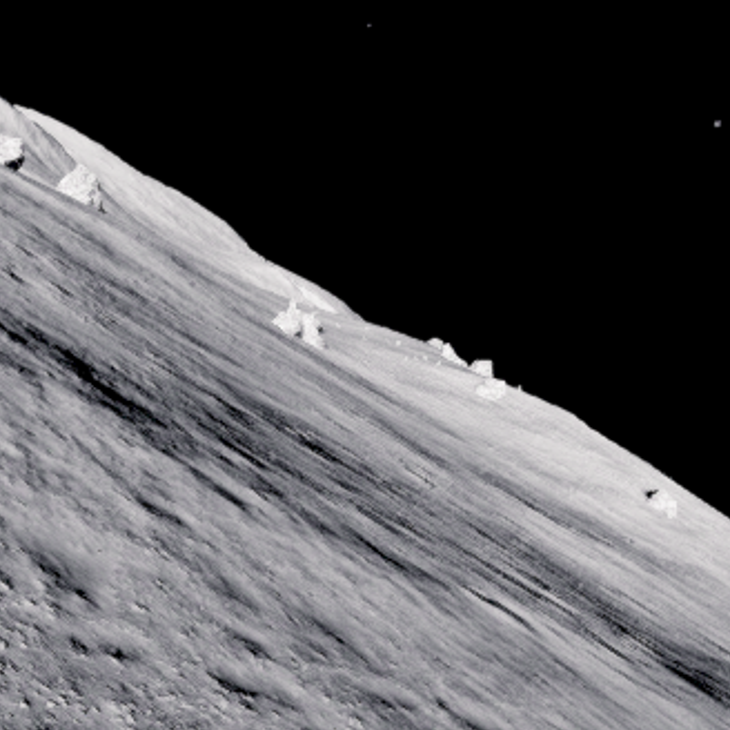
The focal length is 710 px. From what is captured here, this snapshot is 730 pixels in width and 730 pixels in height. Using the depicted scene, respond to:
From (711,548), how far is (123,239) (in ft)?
212

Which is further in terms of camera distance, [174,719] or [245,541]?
[245,541]

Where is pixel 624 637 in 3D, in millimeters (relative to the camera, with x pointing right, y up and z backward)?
(8494, -8999, -22503)

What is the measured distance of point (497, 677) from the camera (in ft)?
39.8

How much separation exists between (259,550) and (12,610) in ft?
17.8

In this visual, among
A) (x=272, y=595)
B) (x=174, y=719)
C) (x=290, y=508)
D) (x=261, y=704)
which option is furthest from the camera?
(x=290, y=508)

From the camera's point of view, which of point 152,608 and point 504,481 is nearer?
point 152,608

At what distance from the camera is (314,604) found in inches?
425

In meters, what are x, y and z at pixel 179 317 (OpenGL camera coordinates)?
(-10.21, 2.41, -39.84)

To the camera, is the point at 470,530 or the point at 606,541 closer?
the point at 470,530

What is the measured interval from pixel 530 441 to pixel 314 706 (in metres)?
73.0

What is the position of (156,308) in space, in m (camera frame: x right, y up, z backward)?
(-10.91, 2.77, -38.07)

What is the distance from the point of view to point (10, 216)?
3881cm

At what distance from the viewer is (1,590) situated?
6779mm

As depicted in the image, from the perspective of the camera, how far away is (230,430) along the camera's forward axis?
1948 cm

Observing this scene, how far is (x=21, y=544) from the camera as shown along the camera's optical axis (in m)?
7.81

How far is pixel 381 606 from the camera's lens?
12.4 m

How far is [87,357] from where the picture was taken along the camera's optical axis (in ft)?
60.5

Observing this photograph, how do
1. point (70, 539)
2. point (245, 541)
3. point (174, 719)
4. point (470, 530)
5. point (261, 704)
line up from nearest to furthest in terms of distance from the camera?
point (174, 719)
point (261, 704)
point (70, 539)
point (245, 541)
point (470, 530)

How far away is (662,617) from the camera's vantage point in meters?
32.3

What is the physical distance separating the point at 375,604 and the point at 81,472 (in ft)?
17.7

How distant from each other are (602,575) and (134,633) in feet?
104

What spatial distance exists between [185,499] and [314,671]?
4507 mm
